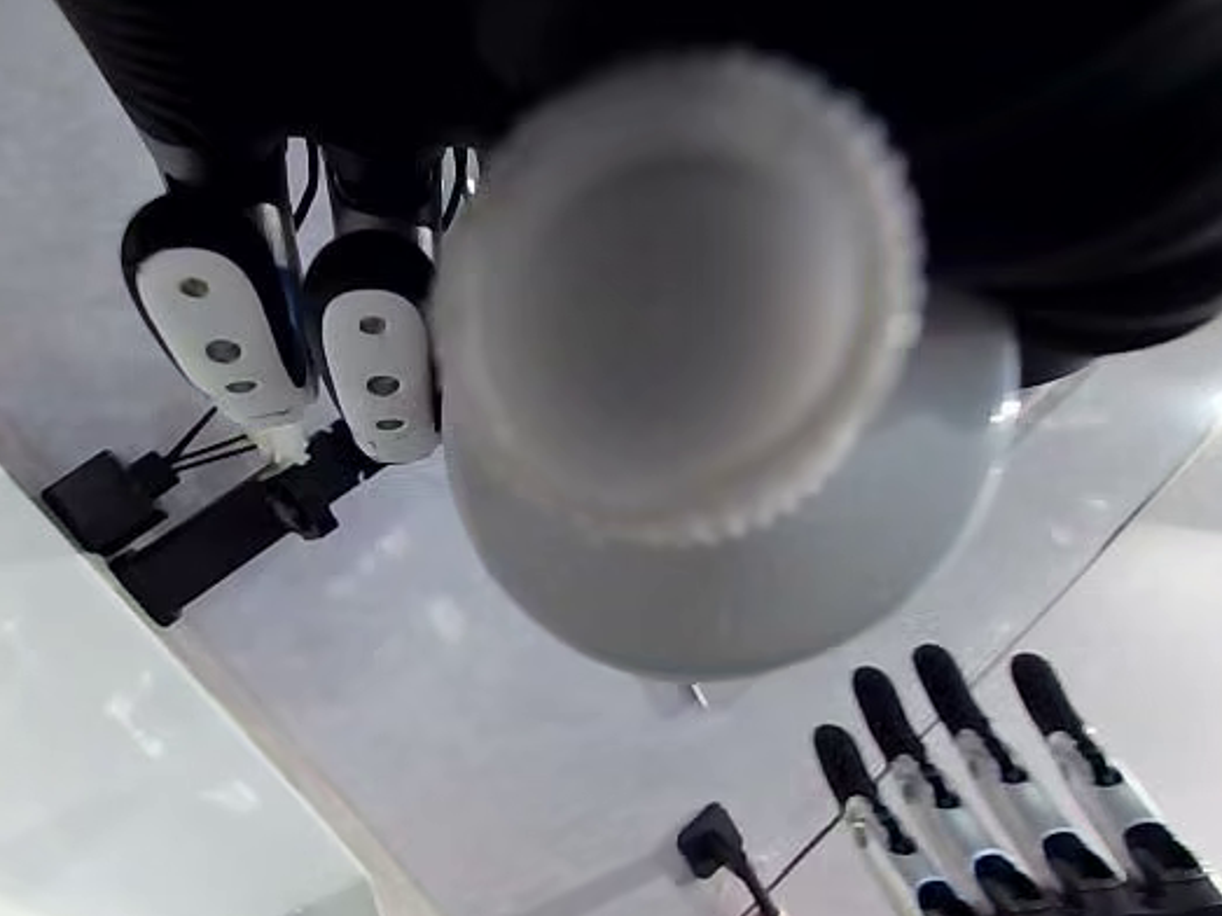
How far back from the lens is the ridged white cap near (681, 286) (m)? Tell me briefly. Measured from the camera, the ridged white cap near (681, 286) is 0.053 m away.
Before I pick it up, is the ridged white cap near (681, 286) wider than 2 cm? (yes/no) Yes
